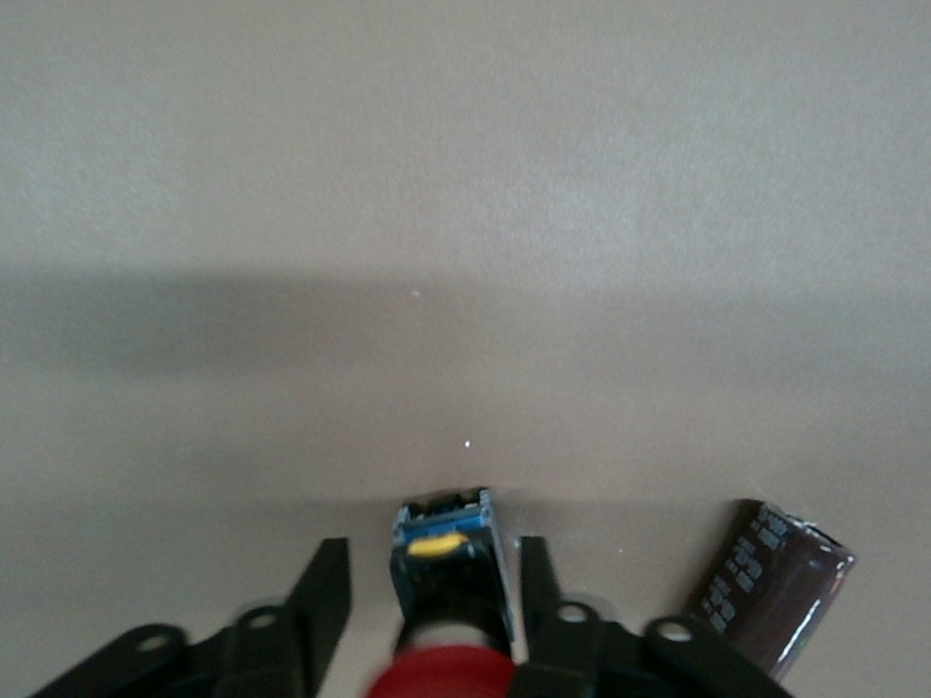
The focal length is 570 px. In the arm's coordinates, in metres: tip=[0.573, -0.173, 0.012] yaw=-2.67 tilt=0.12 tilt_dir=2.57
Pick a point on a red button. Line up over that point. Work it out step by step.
Red button: at (444, 675)
Going straight down, the gripper lands at: (434, 568)
Gap right in the picture ≈ 0.002 m
Gap up in the picture ≈ 0.009 m, after correcting for the viewing angle (in raw pixels, the point is below the landing spot)
Picture right, in the arm's axes = (cos(yaw), sin(yaw)) = (cos(-2.67), sin(-2.67)) = (-0.891, -0.454)
Picture up, in the arm's axes = (-sin(yaw), cos(yaw)) = (0.454, -0.891)
Move = gap right · picture right + gap up · picture up = 0.002 · (-0.891, -0.454) + 0.009 · (0.454, -0.891) = (0.002, -0.009) m
New position = tip + move = (0.573, -0.173) + (0.002, -0.009) = (0.575, -0.182) m
Distance to move = √(0.002² + (-0.009)²) = 0.009 m
Already lined up (within 0.02 m)? 0.009 < 0.02, so yes
